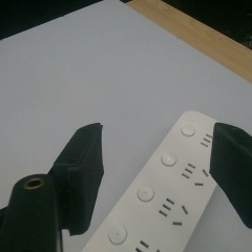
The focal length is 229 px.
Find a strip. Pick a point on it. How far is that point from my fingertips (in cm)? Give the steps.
Where the fingertips would meet: pixel (150, 139), depth ≈ 11.2 cm
Strip: pixel (162, 193), depth ≈ 20.9 cm
Forward = object depth - fingertip depth = 20.9 - 11.2 = 9.7 cm
Right of the fingertips ≈ 1.9 cm
Down from the fingertips ≈ 5.6 cm
Distance = √(forward² + right² + down²) = √(9.7² + 1.9² + 5.6²) = 11.4 cm
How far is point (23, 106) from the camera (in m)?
0.32
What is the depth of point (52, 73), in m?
0.35
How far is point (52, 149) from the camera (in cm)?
27.5
